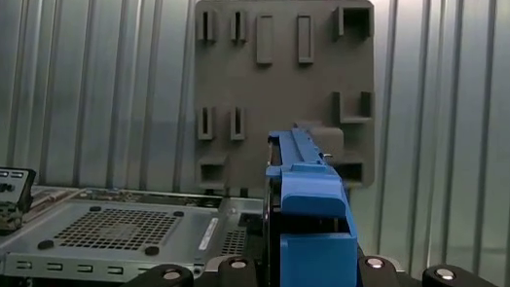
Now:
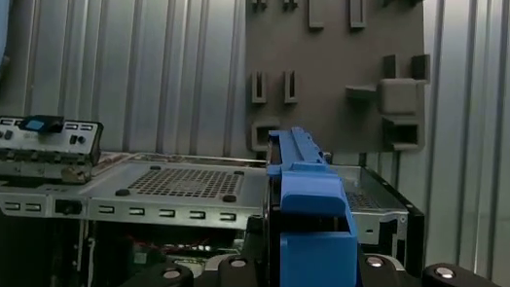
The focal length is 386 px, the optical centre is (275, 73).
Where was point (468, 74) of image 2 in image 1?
[419, 108]
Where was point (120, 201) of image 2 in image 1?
[38, 256]
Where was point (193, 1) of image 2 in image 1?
[143, 35]
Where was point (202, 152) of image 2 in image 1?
[152, 186]
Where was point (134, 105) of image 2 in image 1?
[85, 139]
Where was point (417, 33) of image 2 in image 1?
[367, 67]
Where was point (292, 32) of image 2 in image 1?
[241, 67]
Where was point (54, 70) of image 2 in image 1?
[4, 103]
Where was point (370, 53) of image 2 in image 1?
[319, 88]
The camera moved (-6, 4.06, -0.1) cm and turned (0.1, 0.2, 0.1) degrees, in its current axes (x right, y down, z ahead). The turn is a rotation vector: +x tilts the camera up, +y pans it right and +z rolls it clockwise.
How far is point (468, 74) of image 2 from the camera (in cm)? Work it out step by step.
In image 1: (419, 108)
Lens distortion: small
Without the rotation = (419, 108) rotated by (-0.1, -0.2, -0.1) degrees = (418, 108)
Shift in x = 418 - 468 = -50 px
Pixels from centre = 418 - 275 = 143 px
Depth = (focal length * move right - pixels from centre * move ahead) / shift = (386 * (-6) - 143 * (-0.1)) / (-50) = (-2316 - (-14.3)) / (-50) = -2301.7 / (-50) = 46.0 cm
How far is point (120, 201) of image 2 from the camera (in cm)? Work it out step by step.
In image 1: (38, 256)
Lens distortion: small
Without the rotation = (38, 256) rotated by (-0.1, -0.2, -0.1) degrees = (36, 258)
Shift in x = 36 - 120 = -84 px
Pixels from centre = 36 - 275 = -239 px
Depth = (focal length * move right - pixels from centre * move ahead) / shift = (386 * (-6) - (-239) * (-0.1)) / (-84) = (-2316 - 23.9) / (-84) = -2339.9 / (-84) = 27.9 cm
